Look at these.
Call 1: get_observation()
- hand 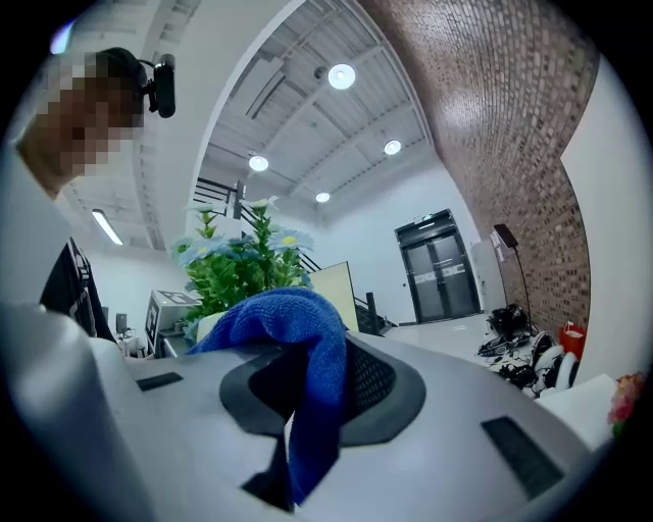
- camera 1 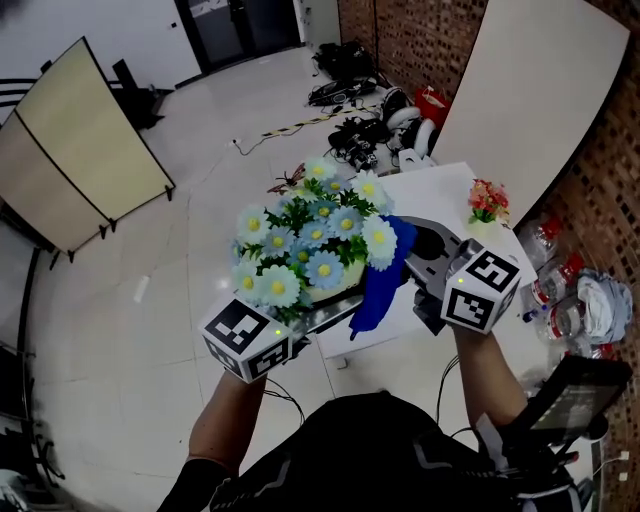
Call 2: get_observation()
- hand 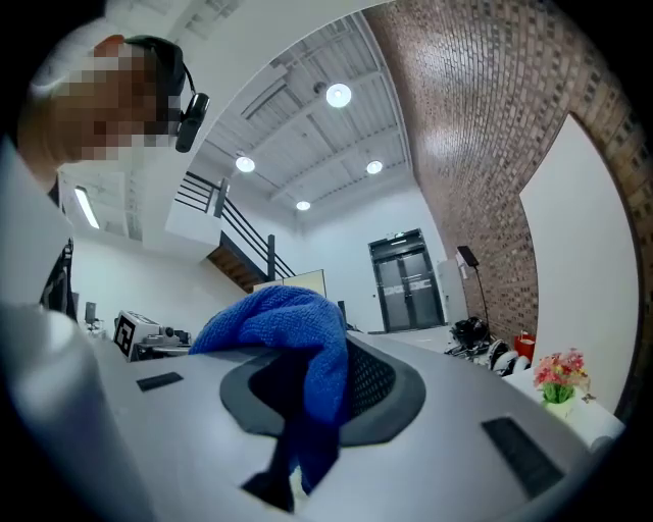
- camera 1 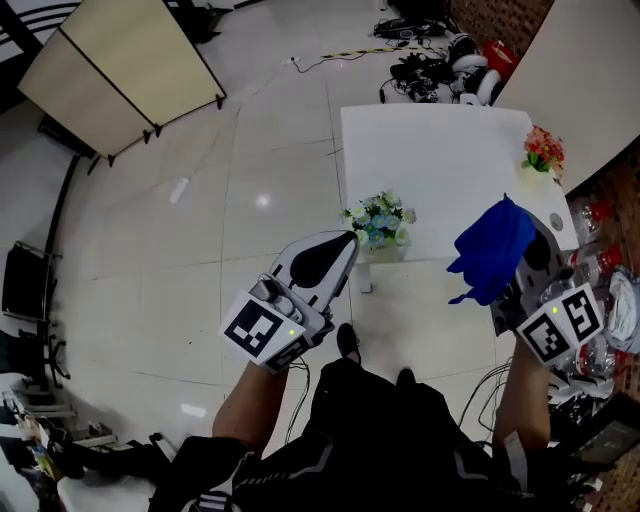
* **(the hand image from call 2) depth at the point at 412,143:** 3.61 m
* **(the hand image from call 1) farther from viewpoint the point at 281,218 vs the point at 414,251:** The point at 281,218
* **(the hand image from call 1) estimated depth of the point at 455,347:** 2.15 m
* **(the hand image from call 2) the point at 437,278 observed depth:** 4.43 m
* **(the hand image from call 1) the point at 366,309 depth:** 4.99 m
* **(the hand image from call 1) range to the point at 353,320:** 2.34 m
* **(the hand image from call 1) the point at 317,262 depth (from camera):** 6.70 m
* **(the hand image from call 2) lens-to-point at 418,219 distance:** 5.04 m
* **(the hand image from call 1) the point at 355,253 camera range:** 6.28 m
